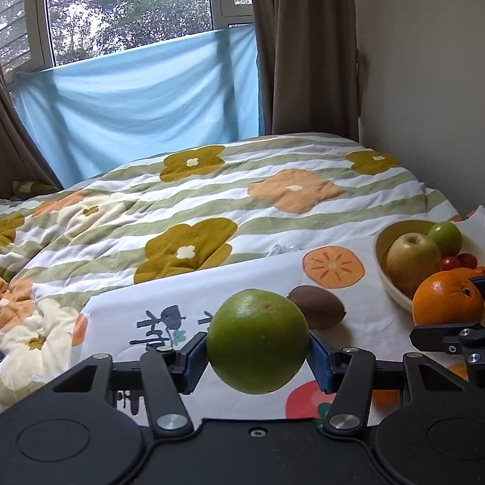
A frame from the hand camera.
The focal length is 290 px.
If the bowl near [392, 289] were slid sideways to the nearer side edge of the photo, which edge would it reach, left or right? right
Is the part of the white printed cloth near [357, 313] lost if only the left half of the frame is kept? yes
